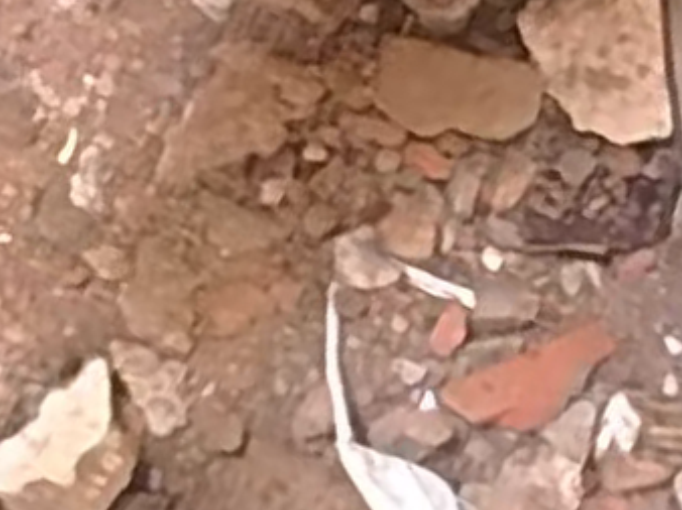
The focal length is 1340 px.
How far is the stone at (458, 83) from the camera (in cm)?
54.2
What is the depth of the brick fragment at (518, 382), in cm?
51.7
